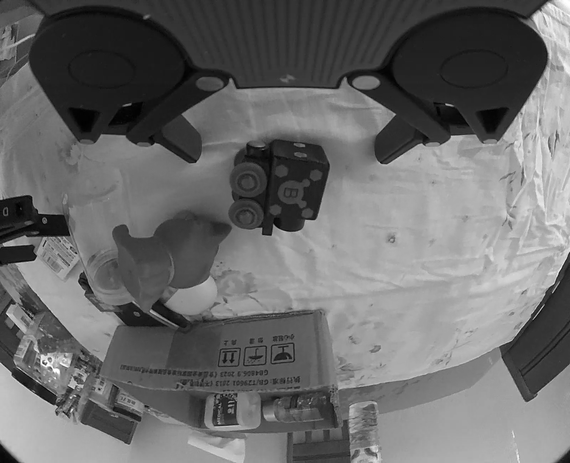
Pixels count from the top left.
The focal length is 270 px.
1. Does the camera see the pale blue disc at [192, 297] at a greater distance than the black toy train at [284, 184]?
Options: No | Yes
Yes
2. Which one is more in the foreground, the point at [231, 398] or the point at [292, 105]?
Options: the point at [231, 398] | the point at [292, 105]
the point at [292, 105]
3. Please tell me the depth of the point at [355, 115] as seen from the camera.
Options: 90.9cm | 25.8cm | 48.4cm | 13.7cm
13.7cm
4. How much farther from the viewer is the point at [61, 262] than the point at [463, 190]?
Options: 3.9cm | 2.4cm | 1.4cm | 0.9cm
3.9cm
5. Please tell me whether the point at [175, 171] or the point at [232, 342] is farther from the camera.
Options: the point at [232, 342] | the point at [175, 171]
the point at [232, 342]
